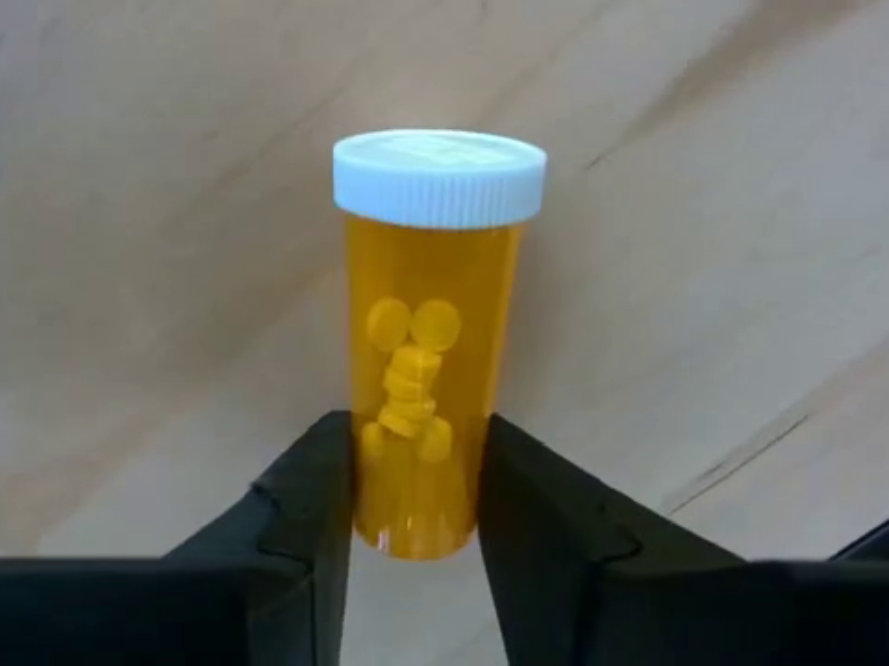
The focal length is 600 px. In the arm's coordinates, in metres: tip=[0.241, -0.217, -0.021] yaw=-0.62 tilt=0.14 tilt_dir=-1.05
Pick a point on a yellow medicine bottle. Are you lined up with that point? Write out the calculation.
Yellow medicine bottle: pixel (439, 187)
Going straight down, the gripper lands at: (422, 442)
Error right in the image ≈ -0.003 m
Error up in the image ≈ 0.049 m
Image right, in the arm's axes = (cos(yaw), sin(yaw)) = (cos(-0.62), sin(-0.62)) = (0.814, -0.581)
Image up, in the arm's axes = (-sin(yaw), cos(yaw)) = (0.581, 0.814)
Move = error right · image right + error up · image up = -0.003 · (0.814, -0.581) + 0.049 · (0.581, 0.814) = (0.026, 0.042) m
Goal = tip + move = (0.241, -0.217) + (0.026, 0.042) = (0.267, -0.175) m
Length of the move = √(0.026² + 0.042²) = 0.049 m
Lined up (within 0.02 m)? 0.049 ≥ 0.02, so no
